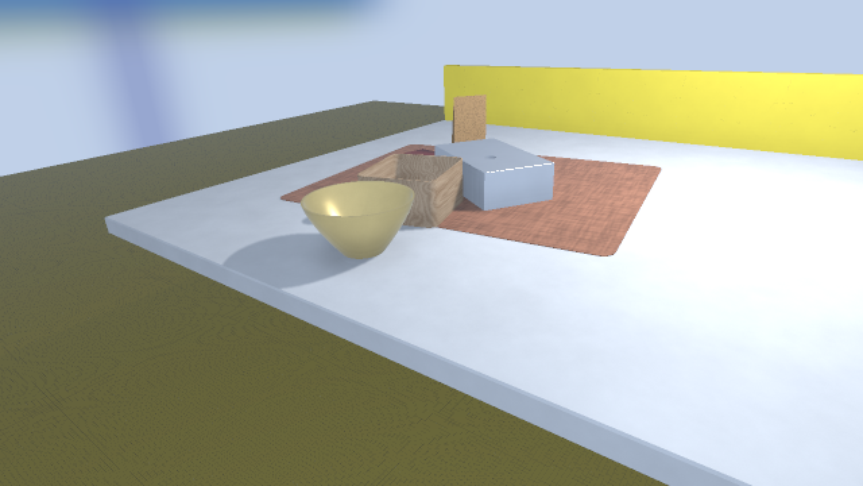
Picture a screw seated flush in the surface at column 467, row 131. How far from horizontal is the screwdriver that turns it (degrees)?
~0 deg
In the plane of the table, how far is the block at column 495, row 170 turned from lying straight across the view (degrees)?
~70 deg
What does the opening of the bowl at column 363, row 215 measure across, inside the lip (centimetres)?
~13.4 cm
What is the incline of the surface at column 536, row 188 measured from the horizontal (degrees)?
~90 deg
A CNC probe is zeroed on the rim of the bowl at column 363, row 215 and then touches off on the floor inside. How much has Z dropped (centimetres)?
~6.3 cm
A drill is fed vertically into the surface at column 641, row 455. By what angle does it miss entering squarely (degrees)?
~90 deg
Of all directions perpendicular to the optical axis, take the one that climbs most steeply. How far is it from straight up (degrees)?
~24 deg
